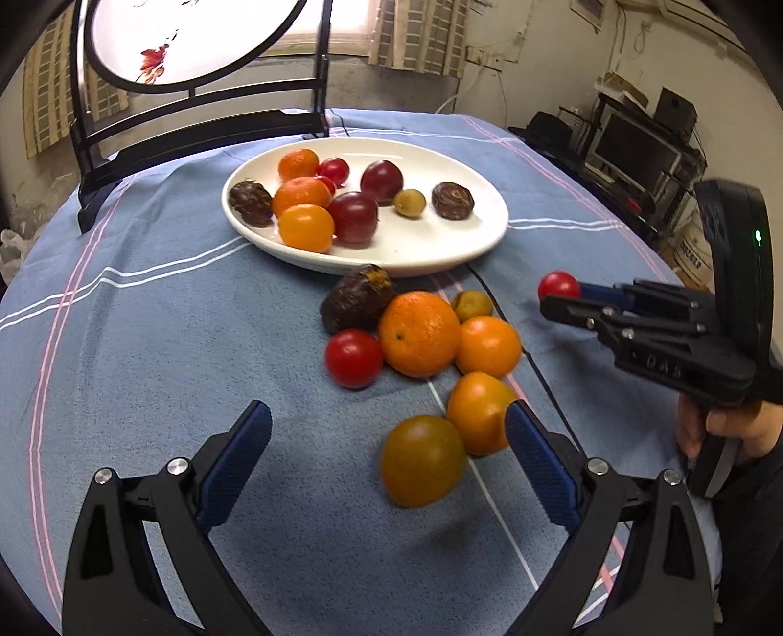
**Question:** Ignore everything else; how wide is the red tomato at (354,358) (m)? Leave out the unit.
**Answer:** 0.029

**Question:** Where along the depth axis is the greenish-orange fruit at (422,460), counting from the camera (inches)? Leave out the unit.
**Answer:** 4.3

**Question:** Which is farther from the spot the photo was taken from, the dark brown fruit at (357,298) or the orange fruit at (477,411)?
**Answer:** dark brown fruit

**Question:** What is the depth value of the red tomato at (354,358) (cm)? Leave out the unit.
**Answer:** 14.2

